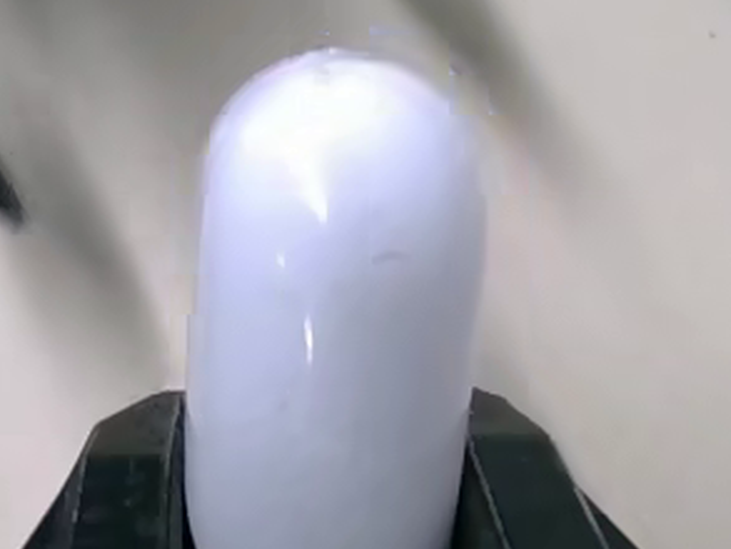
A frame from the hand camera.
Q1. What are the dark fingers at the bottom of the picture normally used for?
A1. They are used for gripping and holding objects.

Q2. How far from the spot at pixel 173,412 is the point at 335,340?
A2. 0.022 m

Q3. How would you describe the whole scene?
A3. A smooth, shiny white object with a rounded top fills the middle of the view, with bright reflections on it. Dark gripper fingers show on either side of it at the bottom. The background is a plain, pale surface with soft, blurry shadows and a small dark shape at the left edge.

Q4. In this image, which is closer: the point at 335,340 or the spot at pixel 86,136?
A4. the point at 335,340

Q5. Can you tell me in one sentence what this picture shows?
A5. A glossy white object with a rounded end sits between two dark gripper fingers, above a pale surface.

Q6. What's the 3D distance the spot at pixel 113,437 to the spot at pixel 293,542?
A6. 0.019 m

